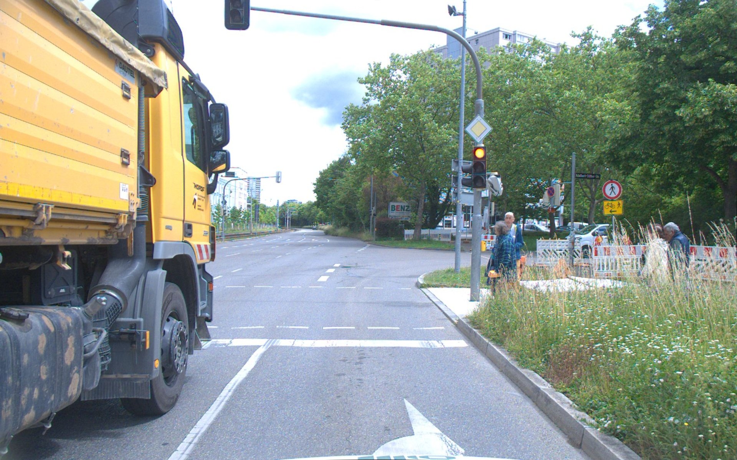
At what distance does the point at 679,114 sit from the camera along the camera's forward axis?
17386 millimetres

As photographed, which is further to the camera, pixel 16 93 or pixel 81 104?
pixel 81 104

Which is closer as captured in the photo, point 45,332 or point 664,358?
point 45,332

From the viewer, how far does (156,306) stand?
14.8 feet

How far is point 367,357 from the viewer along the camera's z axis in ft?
24.3

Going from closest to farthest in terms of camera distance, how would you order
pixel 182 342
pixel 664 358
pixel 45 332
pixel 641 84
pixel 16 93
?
1. pixel 16 93
2. pixel 45 332
3. pixel 664 358
4. pixel 182 342
5. pixel 641 84

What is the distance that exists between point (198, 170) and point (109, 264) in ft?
4.49

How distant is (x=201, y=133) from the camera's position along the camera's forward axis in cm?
597

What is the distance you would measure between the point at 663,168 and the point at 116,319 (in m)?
23.8

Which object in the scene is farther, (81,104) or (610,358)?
(610,358)

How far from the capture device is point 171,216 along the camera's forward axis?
485 cm

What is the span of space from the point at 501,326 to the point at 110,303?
5.01 metres

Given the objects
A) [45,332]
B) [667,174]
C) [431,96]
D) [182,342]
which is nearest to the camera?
[45,332]

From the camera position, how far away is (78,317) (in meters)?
3.55

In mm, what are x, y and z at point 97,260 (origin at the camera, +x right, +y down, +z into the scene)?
(-2101, 245, 4702)

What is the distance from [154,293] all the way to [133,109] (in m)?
1.35

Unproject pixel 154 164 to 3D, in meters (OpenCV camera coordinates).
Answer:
(-1.68, -0.45, 4.75)

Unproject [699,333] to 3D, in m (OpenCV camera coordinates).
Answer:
(2.75, 0.87, 5.25)

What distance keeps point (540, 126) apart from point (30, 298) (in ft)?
151

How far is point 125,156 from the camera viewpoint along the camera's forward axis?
375 centimetres

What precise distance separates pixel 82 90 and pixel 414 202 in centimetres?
5558

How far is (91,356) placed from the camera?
11.9 feet

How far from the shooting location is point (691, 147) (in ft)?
62.1
